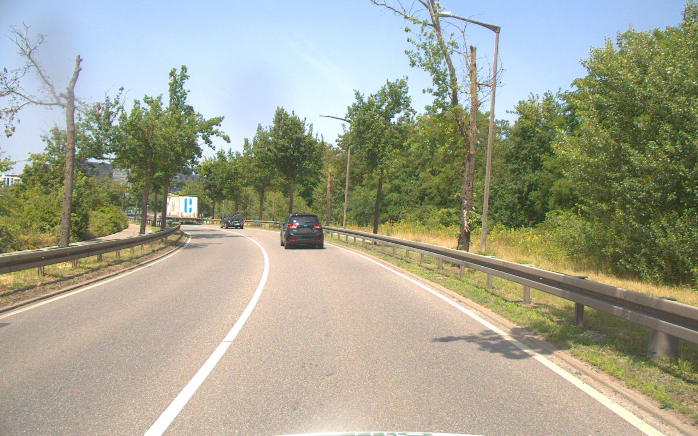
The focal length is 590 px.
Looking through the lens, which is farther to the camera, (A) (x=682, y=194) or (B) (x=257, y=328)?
(A) (x=682, y=194)

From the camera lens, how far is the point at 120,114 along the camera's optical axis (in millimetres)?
24966

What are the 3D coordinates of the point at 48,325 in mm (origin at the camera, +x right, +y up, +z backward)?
(-4402, -1527, -8451)

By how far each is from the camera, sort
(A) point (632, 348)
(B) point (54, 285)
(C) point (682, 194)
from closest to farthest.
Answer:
(A) point (632, 348) < (B) point (54, 285) < (C) point (682, 194)

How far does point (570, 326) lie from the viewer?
777cm

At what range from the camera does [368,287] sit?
1293 centimetres

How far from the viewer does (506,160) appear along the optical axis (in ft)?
136

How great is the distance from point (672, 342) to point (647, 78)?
11.2 m

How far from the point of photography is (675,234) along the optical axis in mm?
13964

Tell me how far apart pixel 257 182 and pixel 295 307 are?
2081 inches

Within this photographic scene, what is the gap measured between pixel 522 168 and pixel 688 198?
26122mm

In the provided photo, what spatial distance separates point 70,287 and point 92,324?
4166 millimetres

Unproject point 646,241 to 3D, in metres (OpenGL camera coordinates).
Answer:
(7.63, -0.68, -15.34)

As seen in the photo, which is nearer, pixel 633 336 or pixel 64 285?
pixel 633 336

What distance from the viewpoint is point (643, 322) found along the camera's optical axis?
5.94m

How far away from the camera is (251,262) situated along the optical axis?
19.7 metres

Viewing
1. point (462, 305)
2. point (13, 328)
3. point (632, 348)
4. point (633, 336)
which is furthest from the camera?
point (462, 305)

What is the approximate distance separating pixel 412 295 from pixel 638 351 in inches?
214

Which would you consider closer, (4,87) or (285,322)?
(285,322)

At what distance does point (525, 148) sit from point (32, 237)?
1181 inches

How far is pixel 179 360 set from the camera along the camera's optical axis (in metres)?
6.36

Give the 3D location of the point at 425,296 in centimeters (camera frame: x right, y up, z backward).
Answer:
(138, -153, -1153)

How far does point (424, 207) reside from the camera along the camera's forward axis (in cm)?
5268
